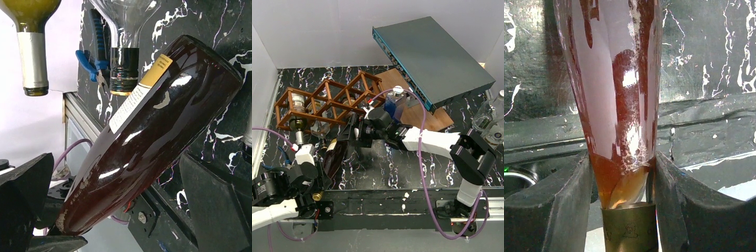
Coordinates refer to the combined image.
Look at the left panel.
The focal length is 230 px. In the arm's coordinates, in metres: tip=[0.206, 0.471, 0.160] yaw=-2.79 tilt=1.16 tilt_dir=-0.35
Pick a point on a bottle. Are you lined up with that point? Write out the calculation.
Bottle: at (153, 132)
Spot straight below the gripper: (243, 130)
Gap right in the image ≈ -0.020 m
Gap up in the image ≈ 0.006 m
Image right, in the arm's axes = (cos(yaw), sin(yaw)) = (cos(-2.79), sin(-2.79)) = (-0.939, -0.344)
Image up, in the arm's axes = (-sin(yaw), cos(yaw)) = (0.344, -0.939)
Move = gap right * image right + gap up * image up = -0.020 * (-0.939, -0.344) + 0.006 * (0.344, -0.939) = (0.021, 0.001) m
Goal = tip + move = (0.206, 0.471) + (0.021, 0.001) = (0.227, 0.472) m
Distance to move = sqrt(0.021^2 + 0.001^2) = 0.021 m
Lined up (within 0.02 m)? 0.021 >= 0.02, so no
